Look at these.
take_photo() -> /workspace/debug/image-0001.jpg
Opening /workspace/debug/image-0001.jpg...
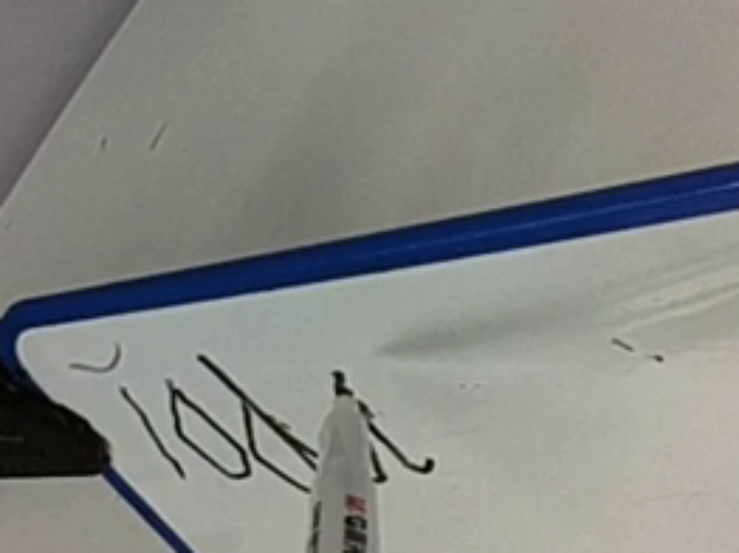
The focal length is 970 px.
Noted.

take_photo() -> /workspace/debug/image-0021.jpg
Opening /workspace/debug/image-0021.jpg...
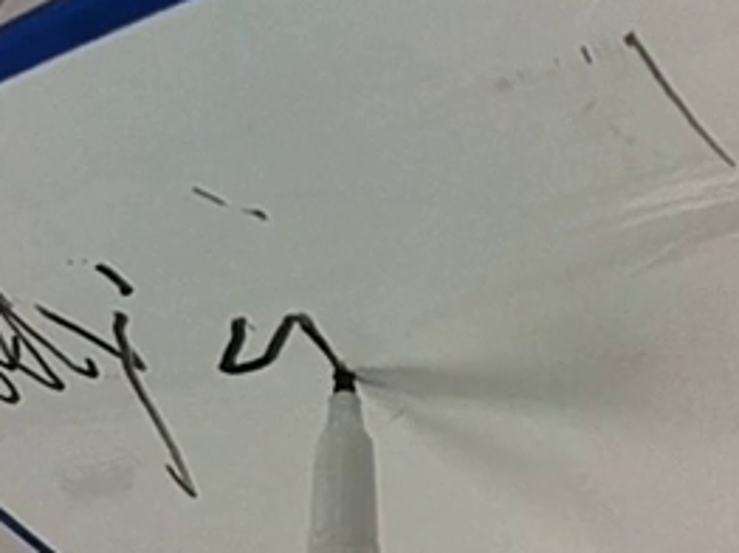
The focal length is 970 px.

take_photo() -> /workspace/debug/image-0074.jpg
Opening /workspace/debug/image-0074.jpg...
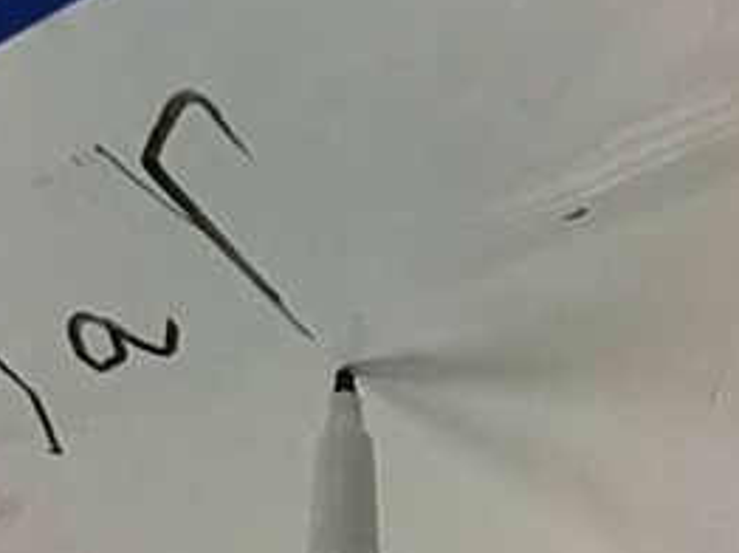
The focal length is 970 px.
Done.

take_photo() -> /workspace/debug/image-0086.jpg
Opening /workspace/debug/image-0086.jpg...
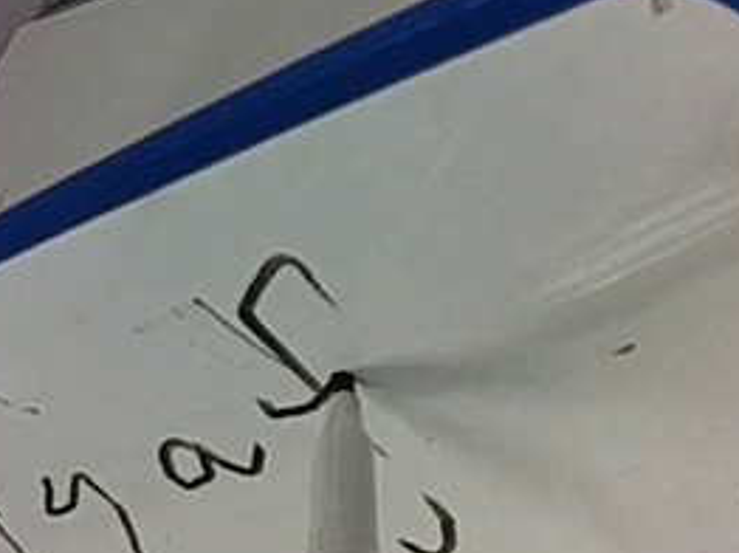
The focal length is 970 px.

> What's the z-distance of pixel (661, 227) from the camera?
10.8 cm
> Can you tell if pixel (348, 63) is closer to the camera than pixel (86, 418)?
yep
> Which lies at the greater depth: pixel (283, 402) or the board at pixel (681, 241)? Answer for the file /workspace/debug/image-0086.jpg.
pixel (283, 402)
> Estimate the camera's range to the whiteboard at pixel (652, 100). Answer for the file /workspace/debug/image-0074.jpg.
9.6 cm
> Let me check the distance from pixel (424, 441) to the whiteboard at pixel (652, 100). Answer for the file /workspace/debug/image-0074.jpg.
7.5 cm
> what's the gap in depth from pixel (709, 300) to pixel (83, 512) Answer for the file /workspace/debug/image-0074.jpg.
9.3 cm
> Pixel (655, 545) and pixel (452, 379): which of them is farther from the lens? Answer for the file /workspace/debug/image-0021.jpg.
pixel (655, 545)
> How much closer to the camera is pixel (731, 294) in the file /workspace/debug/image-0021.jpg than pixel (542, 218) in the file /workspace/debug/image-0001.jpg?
4.8 cm
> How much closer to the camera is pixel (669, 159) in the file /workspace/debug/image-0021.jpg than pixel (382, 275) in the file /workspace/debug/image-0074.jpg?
2.9 cm
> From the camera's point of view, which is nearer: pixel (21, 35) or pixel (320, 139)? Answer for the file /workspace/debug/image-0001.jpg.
pixel (320, 139)
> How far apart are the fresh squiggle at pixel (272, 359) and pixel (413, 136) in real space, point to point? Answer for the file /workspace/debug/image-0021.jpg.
5.4 cm
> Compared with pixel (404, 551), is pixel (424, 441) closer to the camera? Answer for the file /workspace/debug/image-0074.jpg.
yep
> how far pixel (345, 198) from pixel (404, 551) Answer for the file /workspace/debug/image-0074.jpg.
9.4 cm
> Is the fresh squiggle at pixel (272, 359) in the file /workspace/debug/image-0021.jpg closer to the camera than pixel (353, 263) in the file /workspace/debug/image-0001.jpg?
yep
